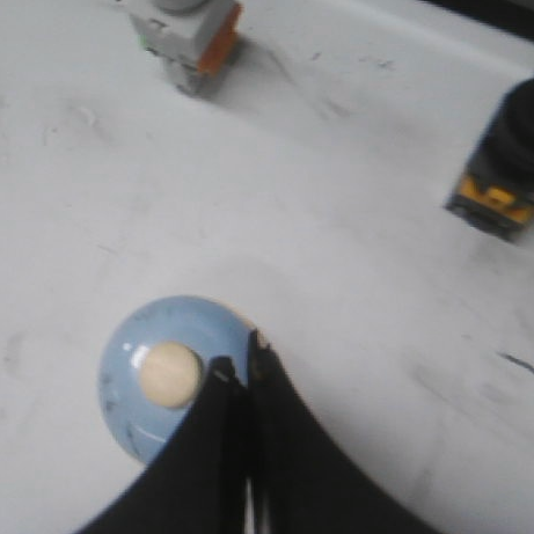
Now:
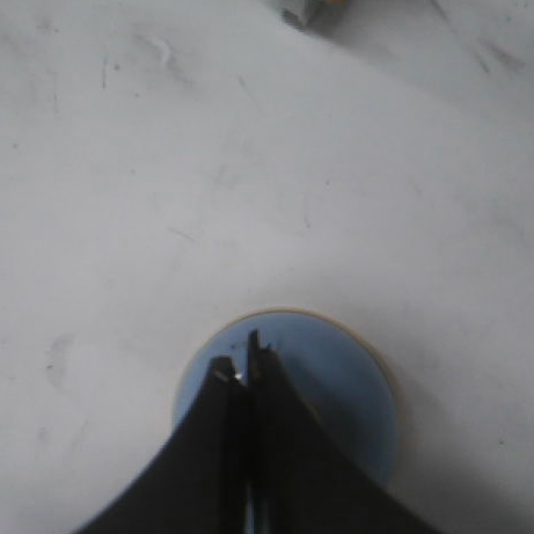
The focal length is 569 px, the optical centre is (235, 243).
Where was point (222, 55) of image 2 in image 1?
[134, 117]
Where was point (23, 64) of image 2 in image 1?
out of view
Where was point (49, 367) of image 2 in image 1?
[6, 359]
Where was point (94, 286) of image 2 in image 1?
[40, 294]
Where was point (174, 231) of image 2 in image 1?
[101, 248]
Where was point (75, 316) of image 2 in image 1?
[26, 318]
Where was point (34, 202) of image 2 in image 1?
out of view
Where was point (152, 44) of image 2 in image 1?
[81, 113]
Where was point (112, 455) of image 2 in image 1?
[58, 421]
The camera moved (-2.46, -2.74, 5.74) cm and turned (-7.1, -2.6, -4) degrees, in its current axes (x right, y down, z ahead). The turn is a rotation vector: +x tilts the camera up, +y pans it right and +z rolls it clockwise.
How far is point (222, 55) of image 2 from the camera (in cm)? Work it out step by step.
Same point in image 1: (134, 117)
Lens distortion: small
Corrected for the turn = (134, 117) rotated by (7.1, 2.6, 4) degrees = (169, 36)
Parallax in x = 169 - 222 = -53 px
Pixels from centre = 169 - 235 = -66 px
Depth = (focal length * move right - pixels from centre * move ahead) / parallax = (569 * (-2.46) - (-66) * 5.74) / (-53) = (-1399.74 - (-378.84)) / (-53) = -1020.9 / (-53) = 19.3 cm
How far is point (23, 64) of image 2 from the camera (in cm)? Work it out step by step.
Same point in image 1: out of view, so can't triangulate
Depth by eye ~ 19.6 cm
